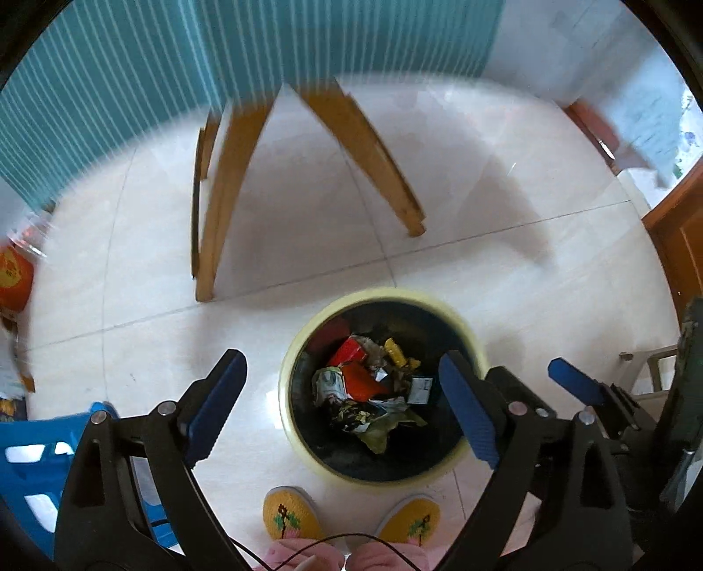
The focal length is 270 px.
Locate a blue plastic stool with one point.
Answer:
(26, 460)

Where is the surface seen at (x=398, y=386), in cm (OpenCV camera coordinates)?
(8.5, 18.0, 40.9)

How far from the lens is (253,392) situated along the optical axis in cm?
49.4

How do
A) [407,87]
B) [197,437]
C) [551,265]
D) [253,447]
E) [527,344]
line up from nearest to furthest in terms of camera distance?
[197,437] → [253,447] → [527,344] → [551,265] → [407,87]

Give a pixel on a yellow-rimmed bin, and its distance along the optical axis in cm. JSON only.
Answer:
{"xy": [288, 382], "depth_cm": 28.4}

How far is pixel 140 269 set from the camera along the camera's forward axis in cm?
57.5

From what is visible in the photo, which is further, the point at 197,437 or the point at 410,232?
the point at 410,232

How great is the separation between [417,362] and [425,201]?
427mm

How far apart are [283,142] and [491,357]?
813 millimetres

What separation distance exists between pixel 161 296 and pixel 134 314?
0.101 metres

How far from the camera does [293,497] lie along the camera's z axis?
1.260 feet

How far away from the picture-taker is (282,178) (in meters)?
0.679

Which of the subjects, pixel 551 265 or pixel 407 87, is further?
pixel 407 87

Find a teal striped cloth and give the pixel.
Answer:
(131, 88)

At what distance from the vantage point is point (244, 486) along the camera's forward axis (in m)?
0.416

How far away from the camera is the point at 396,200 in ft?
1.403

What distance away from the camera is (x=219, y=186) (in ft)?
0.911

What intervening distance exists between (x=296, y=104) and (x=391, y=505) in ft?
3.932

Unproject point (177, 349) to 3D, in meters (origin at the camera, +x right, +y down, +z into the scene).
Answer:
(-0.383, 0.166, 0.511)

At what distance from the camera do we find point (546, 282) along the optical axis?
60.2cm
